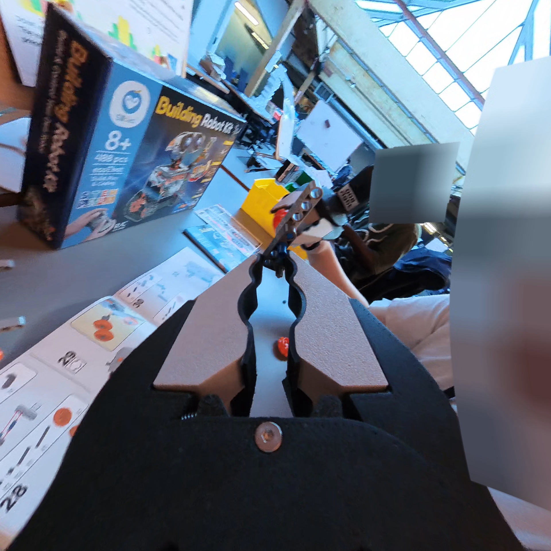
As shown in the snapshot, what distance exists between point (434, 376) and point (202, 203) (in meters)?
0.637

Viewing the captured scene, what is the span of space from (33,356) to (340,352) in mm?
273

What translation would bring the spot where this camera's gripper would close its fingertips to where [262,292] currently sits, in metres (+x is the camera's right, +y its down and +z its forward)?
(-0.028, 0.051, 0.359)

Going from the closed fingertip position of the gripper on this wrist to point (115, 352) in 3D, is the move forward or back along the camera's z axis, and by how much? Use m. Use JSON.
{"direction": "forward", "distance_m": 0.088}

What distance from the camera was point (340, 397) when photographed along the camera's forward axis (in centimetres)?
6.3

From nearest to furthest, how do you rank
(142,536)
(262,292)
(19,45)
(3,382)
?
(142,536) → (3,382) → (19,45) → (262,292)

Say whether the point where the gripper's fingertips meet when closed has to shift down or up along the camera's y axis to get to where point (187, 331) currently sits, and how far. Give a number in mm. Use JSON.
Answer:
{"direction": "down", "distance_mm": 34}

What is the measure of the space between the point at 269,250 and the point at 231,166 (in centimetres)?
100.9

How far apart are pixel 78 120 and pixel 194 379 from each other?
0.265 metres

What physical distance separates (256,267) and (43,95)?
261mm

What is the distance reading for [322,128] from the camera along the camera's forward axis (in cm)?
361.6

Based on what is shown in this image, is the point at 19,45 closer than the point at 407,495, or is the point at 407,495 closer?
the point at 407,495

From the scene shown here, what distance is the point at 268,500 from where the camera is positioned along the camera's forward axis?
0.137 feet

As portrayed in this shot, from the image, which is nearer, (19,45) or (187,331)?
(187,331)

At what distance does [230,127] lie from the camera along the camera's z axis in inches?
16.34

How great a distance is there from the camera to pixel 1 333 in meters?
0.191

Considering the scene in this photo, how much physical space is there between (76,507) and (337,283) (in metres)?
0.499

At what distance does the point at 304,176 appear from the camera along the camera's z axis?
177.9 centimetres

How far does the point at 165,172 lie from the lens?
0.348 meters

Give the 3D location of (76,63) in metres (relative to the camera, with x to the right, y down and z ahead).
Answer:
(-0.160, -0.170, 0.185)

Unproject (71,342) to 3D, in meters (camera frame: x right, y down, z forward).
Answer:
(-0.198, 0.065, 0.224)

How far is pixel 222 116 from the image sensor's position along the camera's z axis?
368mm

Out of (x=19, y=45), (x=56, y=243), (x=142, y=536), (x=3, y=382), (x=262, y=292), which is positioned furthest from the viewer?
(x=262, y=292)

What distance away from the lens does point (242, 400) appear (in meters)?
0.299

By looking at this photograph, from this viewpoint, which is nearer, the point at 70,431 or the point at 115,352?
the point at 70,431

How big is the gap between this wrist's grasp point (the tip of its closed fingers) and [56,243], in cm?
28.9

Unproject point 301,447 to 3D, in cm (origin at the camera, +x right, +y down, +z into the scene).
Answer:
(0.5, 3.6, 4.8)
